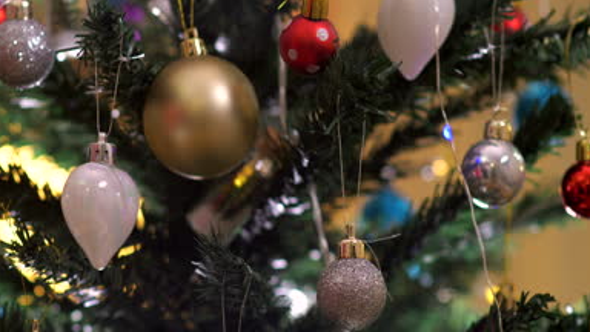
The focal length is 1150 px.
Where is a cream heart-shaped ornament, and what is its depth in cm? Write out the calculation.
Location: (100, 205)
Opposite edges: (100, 136), (100, 269)
Apparent size = 269 - 136 = 133 px
Actual size ≈ 5.7 cm
Depth = focal length · actual size / apparent size = 1150 · 5.7 / 133 = 49.3 cm
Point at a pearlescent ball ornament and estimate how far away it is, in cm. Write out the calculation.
Location: (200, 114)
Opposite edges: (194, 31), (205, 177)
Apparent size = √((205 - 194)² + (177 - 31)²) = 146 px
Actual size ≈ 6.4 cm
Depth = focal length · actual size / apparent size = 1150 · 6.4 / 146 = 50.4 cm
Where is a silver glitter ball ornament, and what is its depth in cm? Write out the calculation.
Location: (20, 53)
Opposite edges: (9, 20), (31, 86)
Apparent size = √((31 - 9)² + (86 - 20)²) = 70 px
Actual size ≈ 3.2 cm
Depth = focal length · actual size / apparent size = 1150 · 3.2 / 70 = 52.6 cm
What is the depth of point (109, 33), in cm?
48.8
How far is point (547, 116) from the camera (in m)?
0.60
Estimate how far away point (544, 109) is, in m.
0.60
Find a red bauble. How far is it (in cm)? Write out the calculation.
Location: (308, 43)
Opposite edges: (281, 57), (335, 29)
Apparent size = √((335 - 281)² + (57 - 29)²) = 61 px
Actual size ≈ 2.7 cm
Depth = focal length · actual size / apparent size = 1150 · 2.7 / 61 = 50.9 cm
